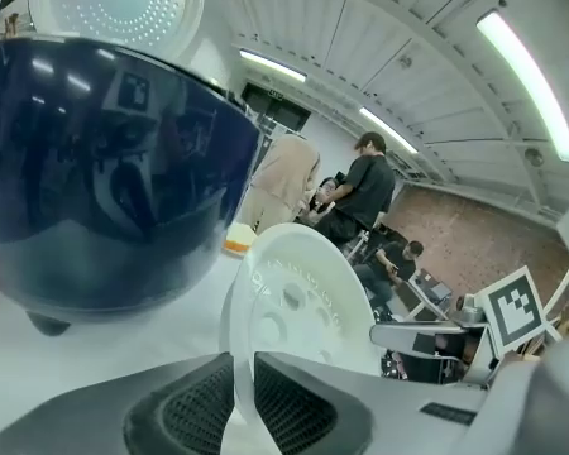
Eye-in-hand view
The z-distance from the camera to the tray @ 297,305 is 0.2m.
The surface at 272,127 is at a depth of 4.6m.
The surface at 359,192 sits 1.5m from the camera.
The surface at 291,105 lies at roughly 4.4m from the camera.
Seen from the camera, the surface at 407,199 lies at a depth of 4.6m.
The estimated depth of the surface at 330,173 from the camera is 4.9m.
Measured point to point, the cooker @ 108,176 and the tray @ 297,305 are 0.2m apart.
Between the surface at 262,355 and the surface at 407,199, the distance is 5.6m.
